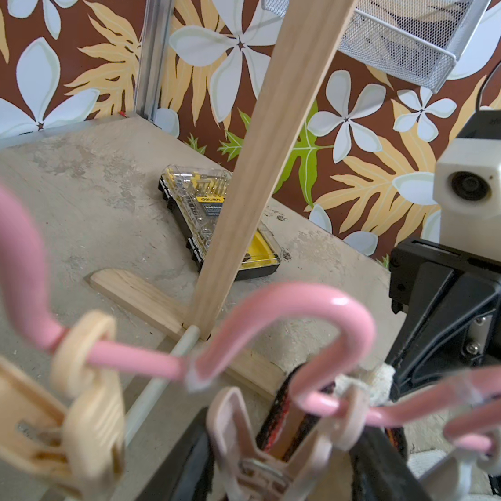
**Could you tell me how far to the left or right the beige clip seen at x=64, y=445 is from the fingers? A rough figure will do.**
left 5cm

